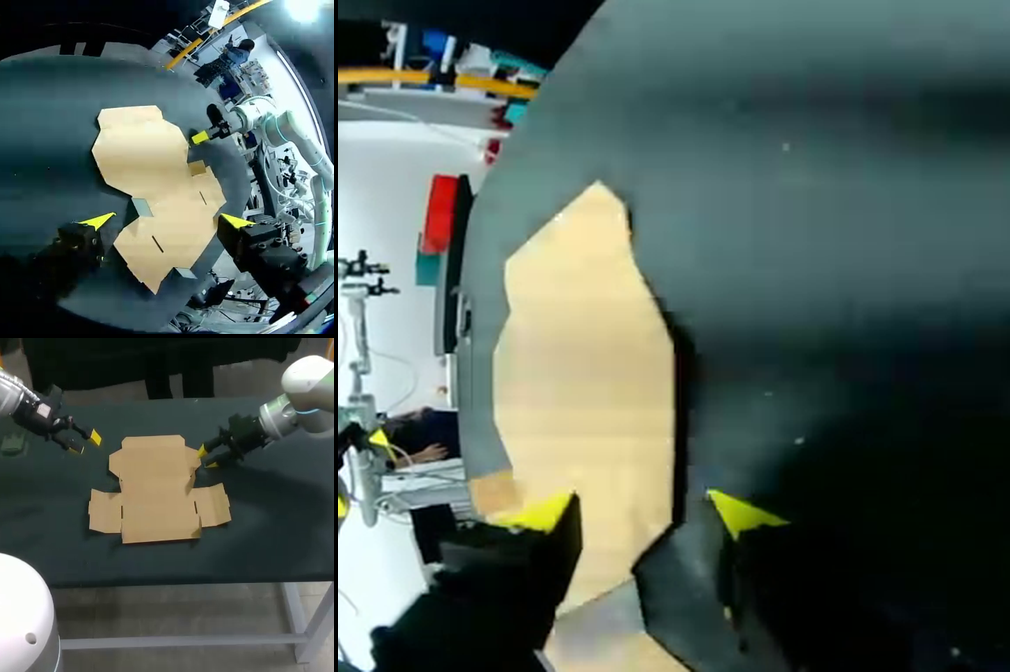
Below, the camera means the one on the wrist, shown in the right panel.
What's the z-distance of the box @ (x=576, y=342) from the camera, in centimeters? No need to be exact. approx. 18 cm
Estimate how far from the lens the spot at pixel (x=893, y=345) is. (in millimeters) approx. 70 mm
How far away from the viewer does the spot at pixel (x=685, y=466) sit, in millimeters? approx. 122 mm
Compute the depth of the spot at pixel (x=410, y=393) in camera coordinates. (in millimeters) approx. 2418 mm
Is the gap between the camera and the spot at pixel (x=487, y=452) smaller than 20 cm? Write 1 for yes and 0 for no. 0
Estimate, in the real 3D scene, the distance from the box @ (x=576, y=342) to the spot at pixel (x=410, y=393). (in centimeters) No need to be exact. approx. 310 cm
